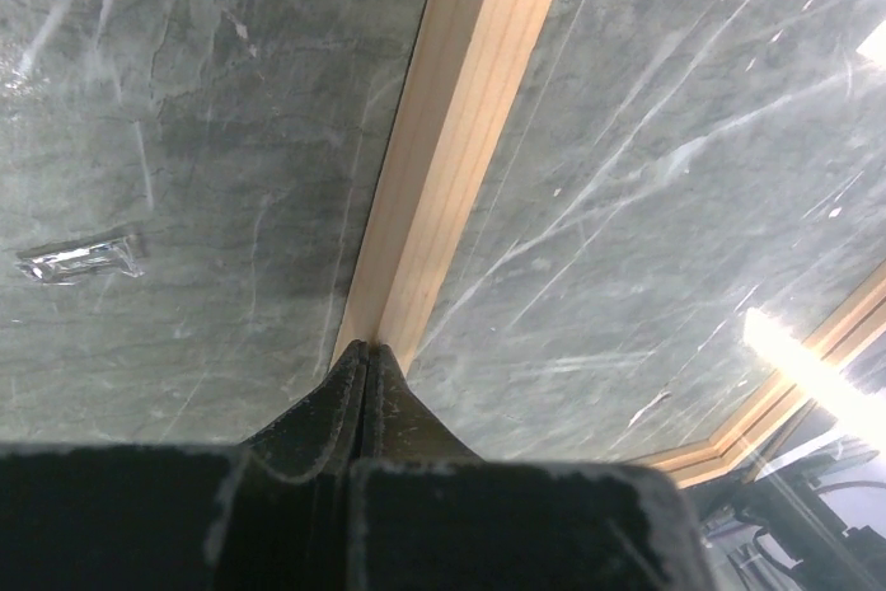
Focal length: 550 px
Fingertips to the wooden strip seen at x=484, y=15, what's the distance in millimeters?
The distance from the fingertips to the wooden strip seen at x=484, y=15 is 86 mm.
